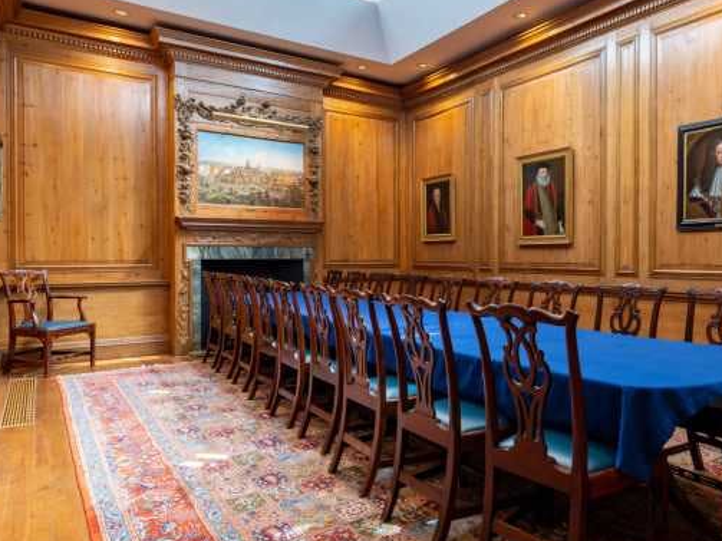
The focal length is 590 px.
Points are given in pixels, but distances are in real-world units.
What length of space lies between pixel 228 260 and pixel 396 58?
3.21 metres

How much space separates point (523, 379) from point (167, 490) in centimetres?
196

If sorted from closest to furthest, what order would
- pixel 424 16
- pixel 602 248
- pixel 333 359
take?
pixel 333 359
pixel 602 248
pixel 424 16

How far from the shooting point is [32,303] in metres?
5.81

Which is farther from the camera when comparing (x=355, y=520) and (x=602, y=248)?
(x=602, y=248)

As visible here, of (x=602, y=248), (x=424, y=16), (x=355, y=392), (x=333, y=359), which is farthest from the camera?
(x=424, y=16)

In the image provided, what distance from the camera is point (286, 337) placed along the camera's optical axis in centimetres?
430

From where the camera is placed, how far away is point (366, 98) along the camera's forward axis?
8.29 m

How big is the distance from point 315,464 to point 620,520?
1.63m

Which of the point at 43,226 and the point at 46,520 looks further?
the point at 43,226

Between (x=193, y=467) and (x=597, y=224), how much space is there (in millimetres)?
4064

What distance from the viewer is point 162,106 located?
719 centimetres

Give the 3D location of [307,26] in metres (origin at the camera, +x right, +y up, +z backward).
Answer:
(-0.56, 2.78, -6.88)

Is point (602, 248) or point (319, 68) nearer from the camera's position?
point (602, 248)

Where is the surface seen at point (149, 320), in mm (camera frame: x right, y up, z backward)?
(-2320, -569, -7096)

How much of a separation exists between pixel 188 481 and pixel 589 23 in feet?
16.9

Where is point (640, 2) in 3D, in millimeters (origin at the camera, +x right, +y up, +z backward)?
(2489, 2390, -4905)

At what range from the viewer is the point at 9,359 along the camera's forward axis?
5.86m

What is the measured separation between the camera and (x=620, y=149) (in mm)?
5145

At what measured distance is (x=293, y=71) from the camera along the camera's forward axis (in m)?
7.49

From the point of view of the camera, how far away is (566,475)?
178 centimetres

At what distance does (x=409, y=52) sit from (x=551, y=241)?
2.92m

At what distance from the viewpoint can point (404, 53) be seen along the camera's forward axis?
712cm
